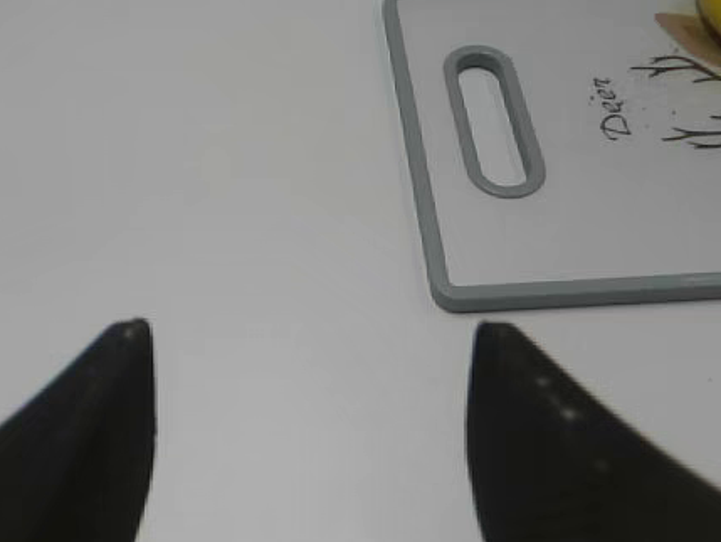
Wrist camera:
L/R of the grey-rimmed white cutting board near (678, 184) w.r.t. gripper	Right.
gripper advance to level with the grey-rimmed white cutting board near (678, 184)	28.3cm.
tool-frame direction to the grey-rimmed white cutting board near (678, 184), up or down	Down.
